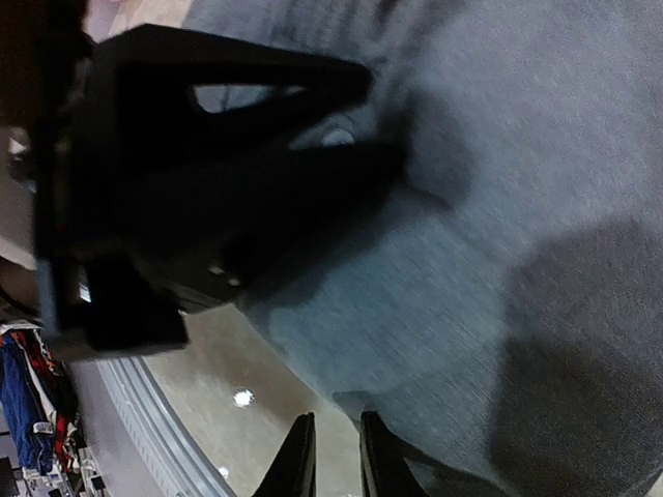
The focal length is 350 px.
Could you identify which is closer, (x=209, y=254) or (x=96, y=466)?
(x=209, y=254)

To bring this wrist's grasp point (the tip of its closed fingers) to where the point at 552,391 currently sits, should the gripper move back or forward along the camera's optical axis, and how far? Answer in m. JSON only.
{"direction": "back", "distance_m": 0.028}

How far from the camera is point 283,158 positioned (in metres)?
0.084

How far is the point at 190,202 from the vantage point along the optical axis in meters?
0.071

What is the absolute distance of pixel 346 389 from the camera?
0.097m

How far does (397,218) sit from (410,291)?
0.021m

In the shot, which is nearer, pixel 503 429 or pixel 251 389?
pixel 503 429

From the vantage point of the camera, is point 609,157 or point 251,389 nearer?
point 609,157

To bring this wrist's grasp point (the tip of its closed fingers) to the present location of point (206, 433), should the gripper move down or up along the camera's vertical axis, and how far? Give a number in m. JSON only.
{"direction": "down", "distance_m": 0.076}

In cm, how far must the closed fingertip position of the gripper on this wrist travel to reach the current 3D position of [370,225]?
6.0

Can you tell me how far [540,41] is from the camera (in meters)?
0.067

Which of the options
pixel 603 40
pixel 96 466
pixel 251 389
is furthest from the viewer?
pixel 96 466

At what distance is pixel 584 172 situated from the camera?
0.211ft

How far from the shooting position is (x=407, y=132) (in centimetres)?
9.9

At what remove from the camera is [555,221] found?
69 millimetres

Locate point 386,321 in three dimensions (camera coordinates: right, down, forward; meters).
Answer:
(0.014, 0.020, 0.091)

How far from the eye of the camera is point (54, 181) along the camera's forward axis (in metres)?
0.065

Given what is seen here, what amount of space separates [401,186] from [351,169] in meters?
0.018

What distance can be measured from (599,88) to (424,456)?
0.337 feet

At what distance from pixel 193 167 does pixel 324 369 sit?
0.068m

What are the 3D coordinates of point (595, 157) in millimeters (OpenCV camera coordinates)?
(59, -20, 62)

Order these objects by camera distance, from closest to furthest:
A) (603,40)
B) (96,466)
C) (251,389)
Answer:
1. (603,40)
2. (251,389)
3. (96,466)

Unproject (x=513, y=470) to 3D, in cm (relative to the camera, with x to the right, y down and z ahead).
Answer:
(4.5, 5.6, 6.9)

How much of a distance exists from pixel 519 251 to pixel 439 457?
0.057m

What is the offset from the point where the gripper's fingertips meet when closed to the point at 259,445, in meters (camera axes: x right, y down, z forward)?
(-0.043, 0.060, 0.083)

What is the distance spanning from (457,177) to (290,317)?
0.065 m

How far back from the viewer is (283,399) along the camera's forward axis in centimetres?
16.4
